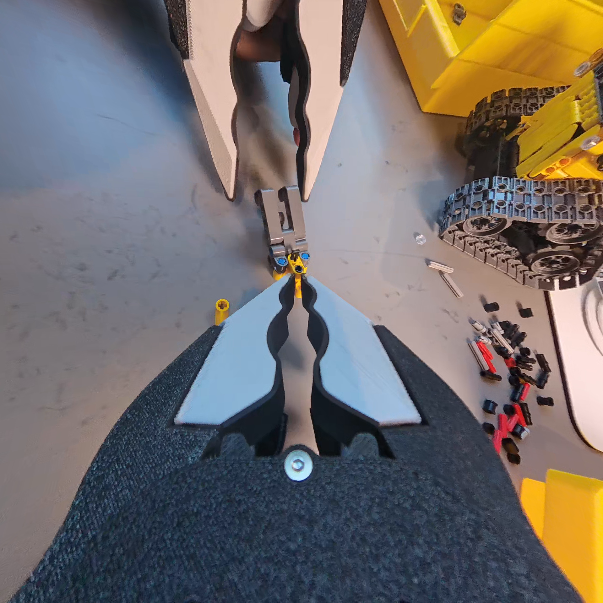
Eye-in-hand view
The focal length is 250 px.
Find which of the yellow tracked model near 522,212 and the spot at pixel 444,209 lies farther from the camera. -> the spot at pixel 444,209
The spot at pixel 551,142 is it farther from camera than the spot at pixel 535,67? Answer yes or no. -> no
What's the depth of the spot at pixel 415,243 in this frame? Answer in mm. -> 213 millimeters
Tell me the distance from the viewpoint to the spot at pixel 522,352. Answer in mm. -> 216 millimeters
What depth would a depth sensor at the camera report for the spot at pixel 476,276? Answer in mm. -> 225 millimeters
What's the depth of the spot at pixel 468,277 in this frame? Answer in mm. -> 221 millimeters
